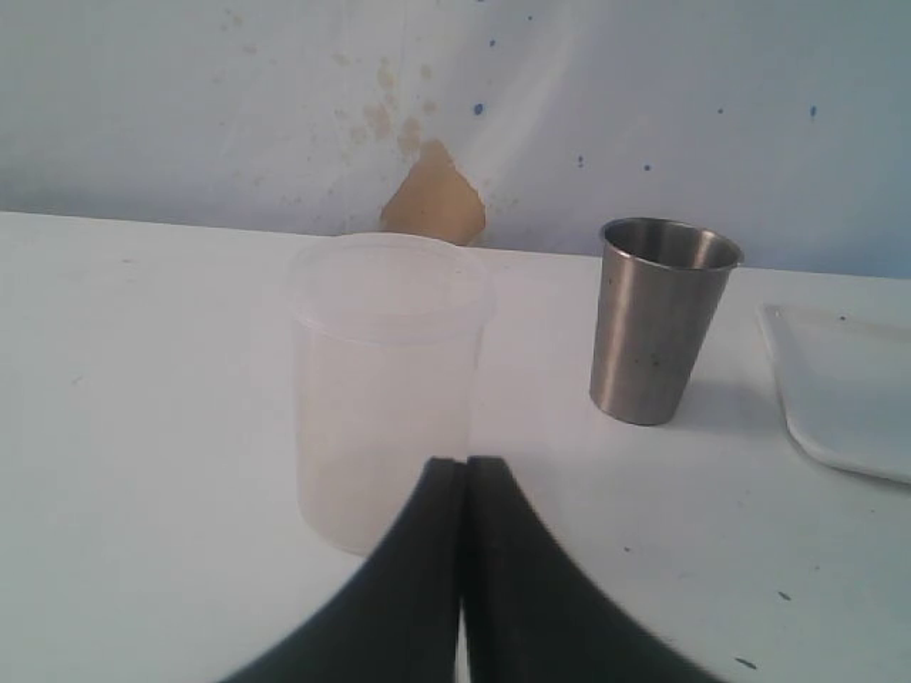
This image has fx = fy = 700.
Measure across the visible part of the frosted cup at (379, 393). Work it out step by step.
Actual size ≈ 8.4 cm
Endpoints: (293, 398), (472, 388)
Size in pixels = √((472 - 293)² + (398 - 388)²) = 179 px
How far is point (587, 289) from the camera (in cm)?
68.1
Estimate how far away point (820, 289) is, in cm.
72.3
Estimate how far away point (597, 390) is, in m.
0.484
